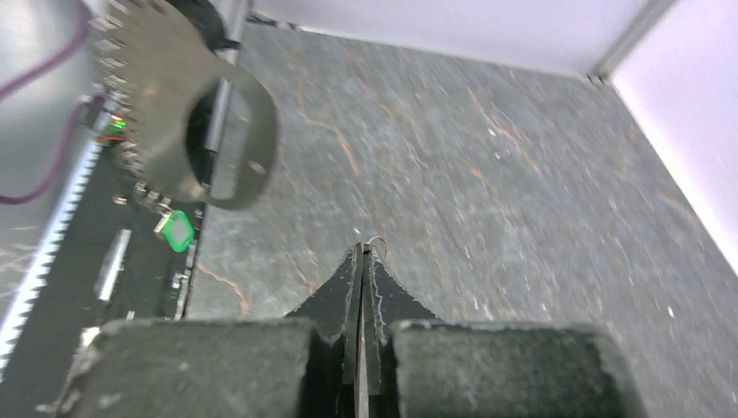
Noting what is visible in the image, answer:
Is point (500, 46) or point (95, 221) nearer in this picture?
point (95, 221)

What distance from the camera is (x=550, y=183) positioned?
0.538m

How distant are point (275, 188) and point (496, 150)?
32.5cm

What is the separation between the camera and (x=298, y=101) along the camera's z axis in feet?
1.682

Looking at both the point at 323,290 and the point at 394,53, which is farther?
the point at 394,53

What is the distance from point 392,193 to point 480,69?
0.349 m

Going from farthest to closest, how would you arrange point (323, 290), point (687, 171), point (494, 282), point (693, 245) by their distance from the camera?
1. point (687, 171)
2. point (693, 245)
3. point (494, 282)
4. point (323, 290)

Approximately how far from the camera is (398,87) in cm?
58.0

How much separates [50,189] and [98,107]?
119 millimetres

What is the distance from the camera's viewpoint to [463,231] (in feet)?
1.488

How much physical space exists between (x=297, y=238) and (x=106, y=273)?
0.568 ft

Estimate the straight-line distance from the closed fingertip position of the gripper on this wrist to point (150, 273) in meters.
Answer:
0.277

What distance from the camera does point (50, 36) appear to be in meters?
0.472

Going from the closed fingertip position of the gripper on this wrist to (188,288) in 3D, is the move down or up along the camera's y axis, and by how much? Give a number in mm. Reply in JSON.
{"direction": "down", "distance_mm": 55}

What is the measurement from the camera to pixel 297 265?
1.249 ft

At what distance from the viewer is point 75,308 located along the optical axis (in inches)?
12.23

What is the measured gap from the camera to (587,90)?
708 millimetres

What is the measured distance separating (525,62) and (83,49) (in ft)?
2.488

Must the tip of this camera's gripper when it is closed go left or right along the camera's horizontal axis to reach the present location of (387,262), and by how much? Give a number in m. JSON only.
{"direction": "right", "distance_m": 0.024}

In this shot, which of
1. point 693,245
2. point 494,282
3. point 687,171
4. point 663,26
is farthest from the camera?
point 663,26

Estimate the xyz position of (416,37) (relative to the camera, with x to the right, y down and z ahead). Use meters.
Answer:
(0.092, -0.324, 0.702)

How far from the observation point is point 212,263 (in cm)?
36.2

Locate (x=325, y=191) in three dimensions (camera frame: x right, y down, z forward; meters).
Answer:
(-0.049, -0.022, 0.440)

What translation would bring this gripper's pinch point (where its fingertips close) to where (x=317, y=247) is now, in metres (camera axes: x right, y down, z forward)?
(-0.051, 0.023, 0.247)

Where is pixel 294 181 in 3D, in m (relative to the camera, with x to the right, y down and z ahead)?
(-0.084, -0.033, 0.437)

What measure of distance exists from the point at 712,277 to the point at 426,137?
0.433 meters

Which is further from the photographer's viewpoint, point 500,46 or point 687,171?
point 500,46
